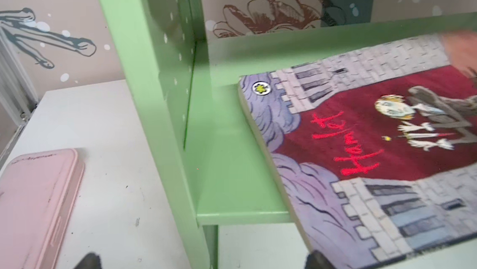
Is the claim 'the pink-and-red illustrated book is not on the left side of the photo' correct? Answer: yes
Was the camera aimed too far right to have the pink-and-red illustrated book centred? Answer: no
